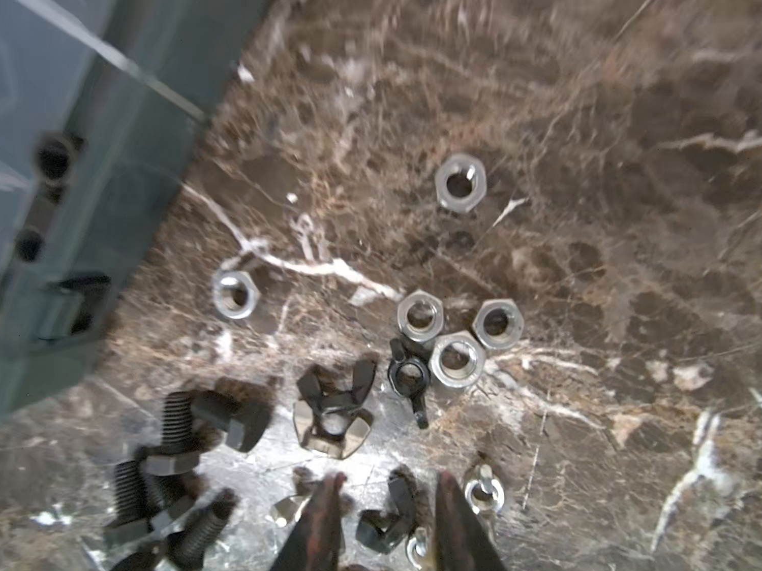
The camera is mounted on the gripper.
the silver nut at <500, 340> width across: 2.2cm.
